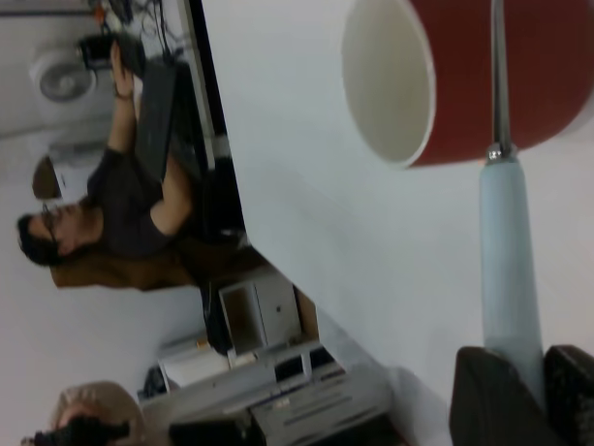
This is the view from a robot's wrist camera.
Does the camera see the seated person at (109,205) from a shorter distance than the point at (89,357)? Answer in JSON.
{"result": true}
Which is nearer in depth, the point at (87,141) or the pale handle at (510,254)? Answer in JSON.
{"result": "pale handle at (510,254)"}
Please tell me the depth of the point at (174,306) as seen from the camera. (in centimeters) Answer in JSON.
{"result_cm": 330.6}
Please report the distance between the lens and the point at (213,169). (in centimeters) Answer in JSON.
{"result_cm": 129.8}
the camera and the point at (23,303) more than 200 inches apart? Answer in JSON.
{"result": false}
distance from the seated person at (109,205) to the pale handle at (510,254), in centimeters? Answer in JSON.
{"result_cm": 209.9}
